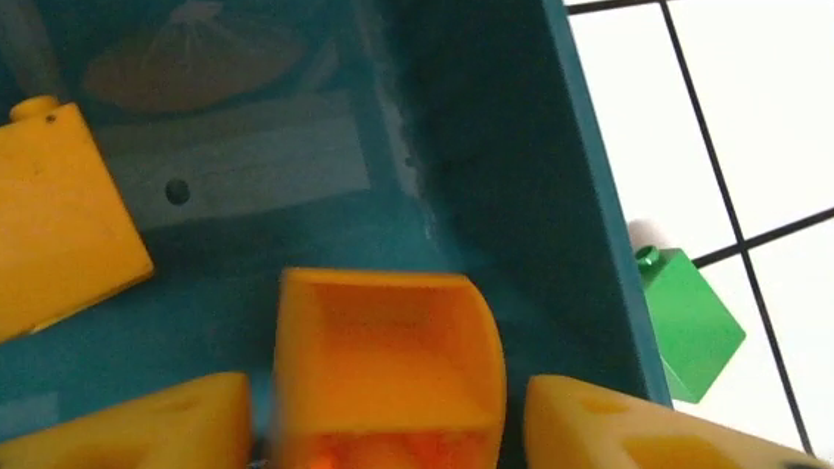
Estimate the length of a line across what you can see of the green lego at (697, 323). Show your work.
Actual span ≈ 4.3 cm
Edge pixels: (678, 249), (713, 383)
Span in pixels = √((713 − 678)² + (383 − 249)²) = 138 px
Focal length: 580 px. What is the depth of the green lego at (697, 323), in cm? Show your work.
Distance = focal length × actual span ÷ span in pixels = 580 × 4.3 ÷ 138 = 18.1 cm
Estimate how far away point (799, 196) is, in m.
0.229
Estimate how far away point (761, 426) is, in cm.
20.5
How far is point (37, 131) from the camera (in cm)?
11.5
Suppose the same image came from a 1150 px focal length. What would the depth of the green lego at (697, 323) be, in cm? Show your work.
Distance = focal length × actual span ÷ span in pixels = 1150 × 4.3 ÷ 138 = 35.8 cm
